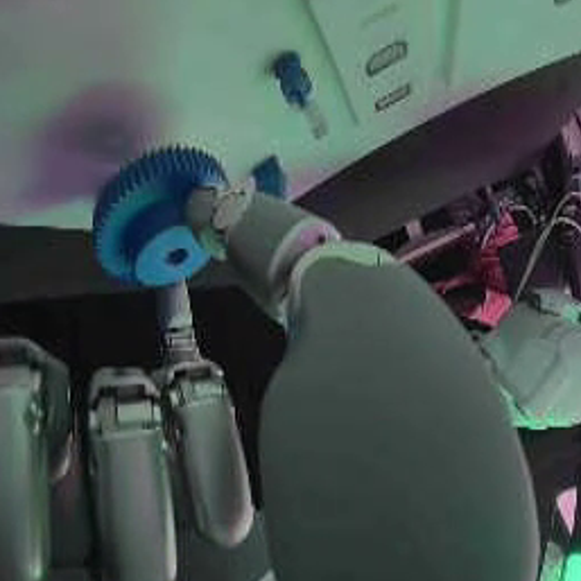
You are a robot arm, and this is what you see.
The camera's distance to pixel x=403, y=71 comes out to fifteen centimetres.
Of pixel x=170, y=48 and pixel x=428, y=35, the one nearer the lens is pixel x=170, y=48.
Pixel x=326, y=93 sits deeper in the scene than pixel x=50, y=202, by three centimetres.
Pixel x=365, y=105 has a depth from the camera of seventeen centimetres.
The range from the camera to pixel x=152, y=16 is eight centimetres.
